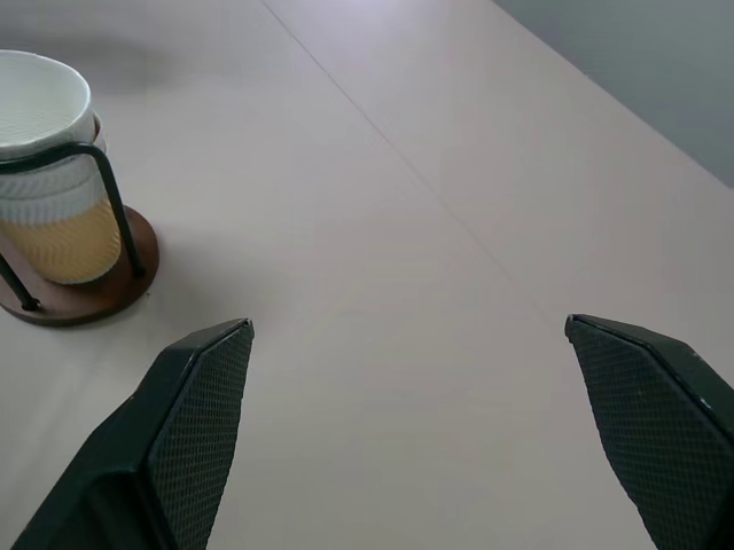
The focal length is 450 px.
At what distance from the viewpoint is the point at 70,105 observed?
228 mm

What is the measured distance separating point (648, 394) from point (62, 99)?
275 millimetres

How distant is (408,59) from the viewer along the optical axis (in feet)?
1.928

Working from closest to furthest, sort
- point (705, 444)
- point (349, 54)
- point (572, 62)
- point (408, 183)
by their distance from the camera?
point (705, 444) → point (408, 183) → point (349, 54) → point (572, 62)

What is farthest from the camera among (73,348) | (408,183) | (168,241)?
(408,183)

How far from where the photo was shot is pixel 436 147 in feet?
1.599

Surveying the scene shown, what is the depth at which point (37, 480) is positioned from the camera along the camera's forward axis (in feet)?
0.784

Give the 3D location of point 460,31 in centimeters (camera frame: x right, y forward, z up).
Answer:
(15.0, 67.9, 37.0)

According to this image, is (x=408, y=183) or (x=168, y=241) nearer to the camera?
(x=168, y=241)

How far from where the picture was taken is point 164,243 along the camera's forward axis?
0.338m

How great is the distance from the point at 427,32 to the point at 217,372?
68.8 centimetres

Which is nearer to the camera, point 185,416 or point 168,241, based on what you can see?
point 185,416

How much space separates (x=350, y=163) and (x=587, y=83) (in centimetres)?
46.7

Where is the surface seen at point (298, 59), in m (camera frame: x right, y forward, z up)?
(-0.074, 0.528, 0.255)

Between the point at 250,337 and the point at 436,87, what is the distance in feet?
1.746

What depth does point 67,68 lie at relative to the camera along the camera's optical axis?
8.97 inches

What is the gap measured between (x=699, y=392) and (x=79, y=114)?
26.2 centimetres

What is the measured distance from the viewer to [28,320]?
0.280 meters

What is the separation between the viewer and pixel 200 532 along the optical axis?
7.0 centimetres

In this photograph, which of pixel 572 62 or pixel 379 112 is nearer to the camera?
pixel 379 112

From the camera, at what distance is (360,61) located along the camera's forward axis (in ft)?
1.827

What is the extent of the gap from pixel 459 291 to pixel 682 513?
31.3 cm

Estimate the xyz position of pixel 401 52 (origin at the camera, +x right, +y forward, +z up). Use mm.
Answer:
(53, 594, 296)
